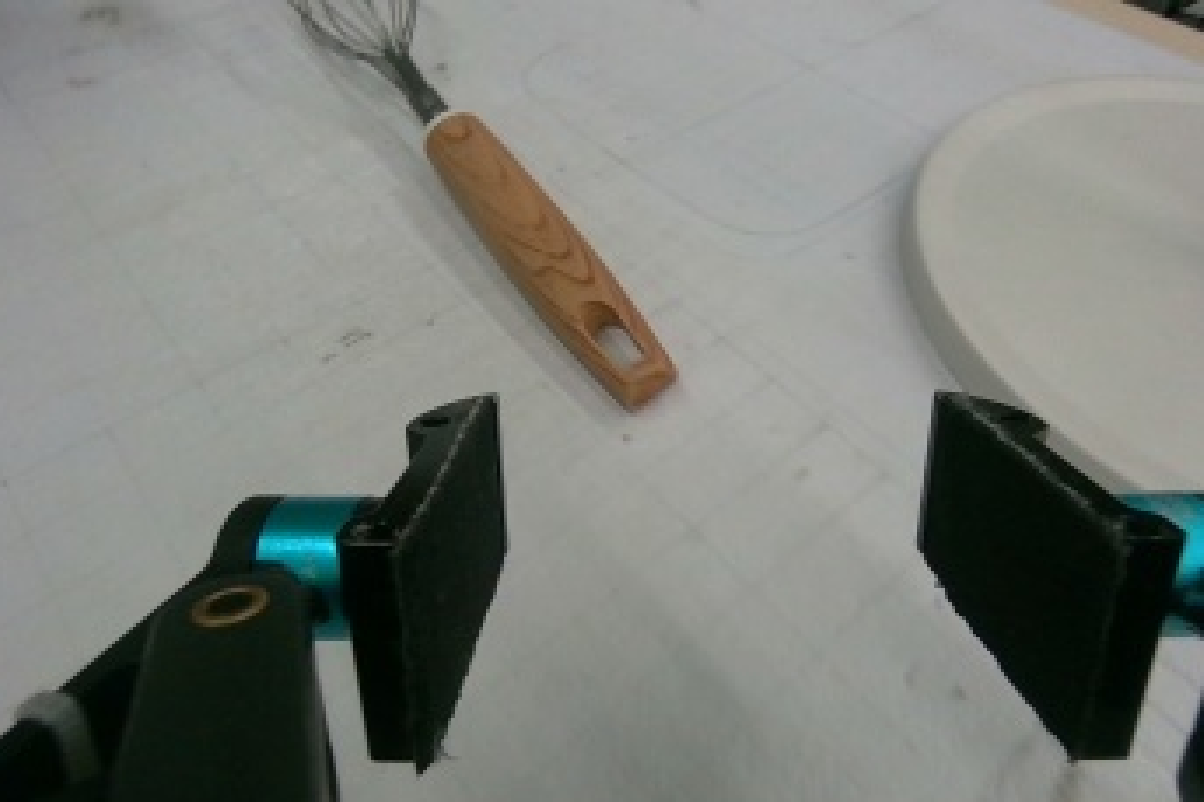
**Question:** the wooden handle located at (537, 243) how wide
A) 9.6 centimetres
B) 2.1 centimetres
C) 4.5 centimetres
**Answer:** B

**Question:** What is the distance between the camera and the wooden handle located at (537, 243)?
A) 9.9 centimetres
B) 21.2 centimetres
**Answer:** B

